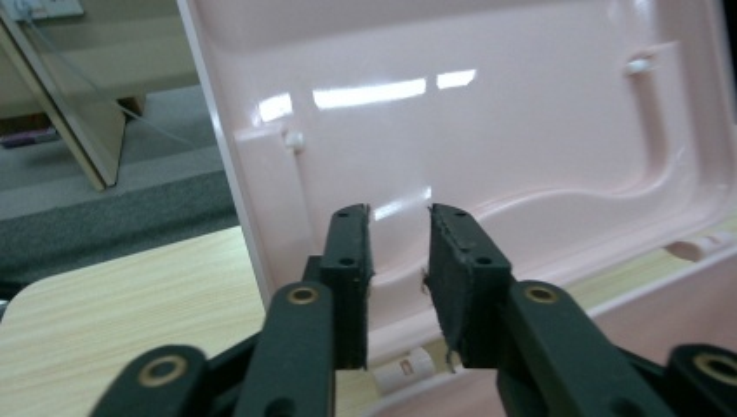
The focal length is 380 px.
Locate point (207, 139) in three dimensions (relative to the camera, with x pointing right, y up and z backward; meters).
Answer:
(-0.706, 0.303, -1.654)

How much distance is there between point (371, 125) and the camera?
0.182m

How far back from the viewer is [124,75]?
3.992 feet

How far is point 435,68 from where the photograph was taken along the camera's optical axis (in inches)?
7.49

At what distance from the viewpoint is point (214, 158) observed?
60.53 inches

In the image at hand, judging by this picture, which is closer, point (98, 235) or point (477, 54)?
point (477, 54)

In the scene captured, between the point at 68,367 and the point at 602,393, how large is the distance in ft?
1.075

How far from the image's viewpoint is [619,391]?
0.159 feet

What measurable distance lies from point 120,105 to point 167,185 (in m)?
0.654

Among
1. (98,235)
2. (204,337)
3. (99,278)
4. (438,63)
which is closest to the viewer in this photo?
(438,63)

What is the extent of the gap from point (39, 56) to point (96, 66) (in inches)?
5.32

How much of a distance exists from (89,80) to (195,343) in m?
1.298

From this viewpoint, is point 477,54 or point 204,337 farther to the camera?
point 204,337

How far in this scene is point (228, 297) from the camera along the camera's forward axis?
0.980 feet

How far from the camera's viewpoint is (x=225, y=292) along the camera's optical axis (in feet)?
0.992

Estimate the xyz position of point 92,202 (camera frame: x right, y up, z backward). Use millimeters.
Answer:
(-997, 23, -1355)

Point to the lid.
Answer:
(487, 129)

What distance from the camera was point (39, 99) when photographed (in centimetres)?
116.7
